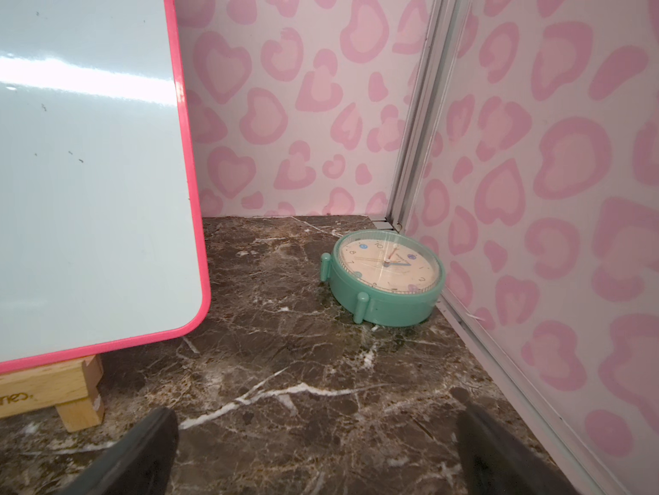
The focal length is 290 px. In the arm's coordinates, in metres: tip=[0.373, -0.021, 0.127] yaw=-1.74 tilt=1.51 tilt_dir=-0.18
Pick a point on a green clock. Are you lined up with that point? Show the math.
Green clock: pixel (387, 275)
Where the gripper would land if it went straight down: below the picture
Offset right in the picture: about 0.082 m
Offset up in the picture: about 0.197 m
Picture right, in the arm's axes = (cos(yaw), sin(yaw)) = (cos(-1.74), sin(-1.74)) = (-0.168, -0.986)
Picture up, in the arm's axes = (-sin(yaw), cos(yaw)) = (0.986, -0.168)
Move = offset right * picture right + offset up * picture up = 0.082 * (-0.168, -0.986) + 0.197 * (0.986, -0.168) = (0.180, -0.114) m
Goal = tip + move = (0.373, -0.021) + (0.180, -0.114) = (0.553, -0.135) m
Distance to move = sqrt(0.180^2 + (-0.114)^2) = 0.213 m
Lined up (within 0.02 m)? 0.213 >= 0.02, so no
